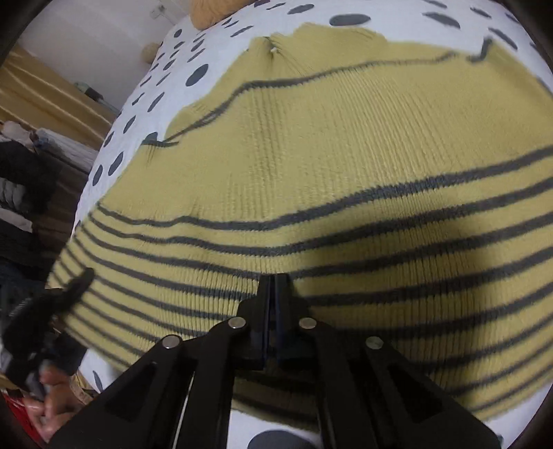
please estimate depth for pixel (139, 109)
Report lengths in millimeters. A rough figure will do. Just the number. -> 450
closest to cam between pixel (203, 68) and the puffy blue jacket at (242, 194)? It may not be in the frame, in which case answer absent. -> absent
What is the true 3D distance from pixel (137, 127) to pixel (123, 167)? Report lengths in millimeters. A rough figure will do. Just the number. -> 126
